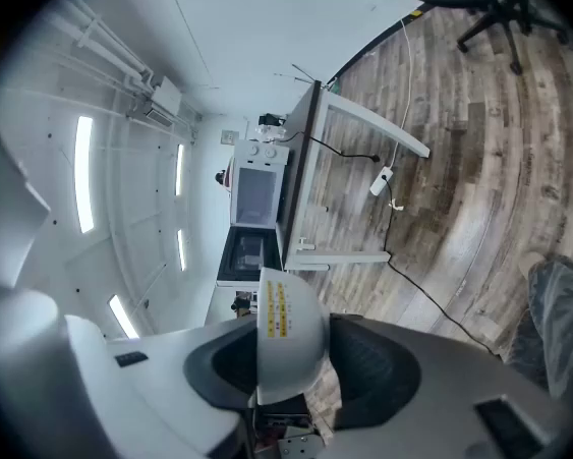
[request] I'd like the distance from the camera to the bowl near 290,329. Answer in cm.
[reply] 7 cm
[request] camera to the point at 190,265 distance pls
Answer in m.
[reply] 4.89 m
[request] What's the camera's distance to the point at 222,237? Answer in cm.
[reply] 500 cm
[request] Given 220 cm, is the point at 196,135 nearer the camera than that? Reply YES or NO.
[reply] NO
